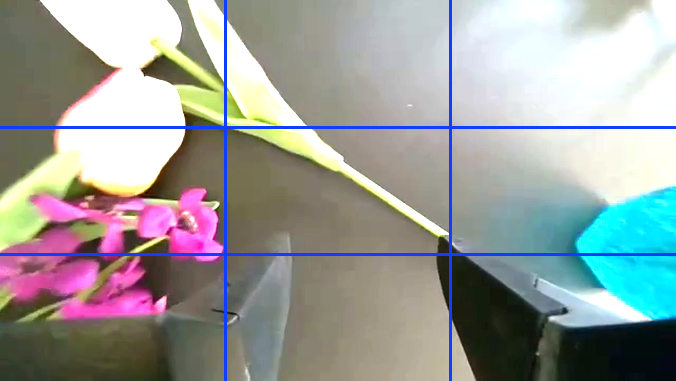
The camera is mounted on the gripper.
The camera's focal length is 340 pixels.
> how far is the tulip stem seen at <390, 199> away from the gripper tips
about 75 mm
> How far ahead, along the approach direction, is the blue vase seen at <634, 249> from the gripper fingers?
about 55 mm
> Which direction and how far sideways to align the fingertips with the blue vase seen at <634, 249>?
right by 135 mm
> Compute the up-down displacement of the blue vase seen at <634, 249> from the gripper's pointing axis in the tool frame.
down by 32 mm
